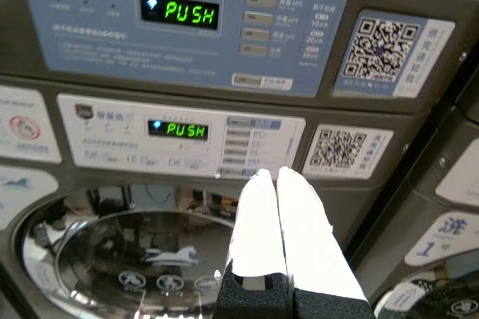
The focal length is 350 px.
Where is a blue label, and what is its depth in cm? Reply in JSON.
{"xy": [260, 54], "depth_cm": 34.6}
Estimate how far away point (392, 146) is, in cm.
46.1
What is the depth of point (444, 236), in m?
0.565
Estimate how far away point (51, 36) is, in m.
0.327
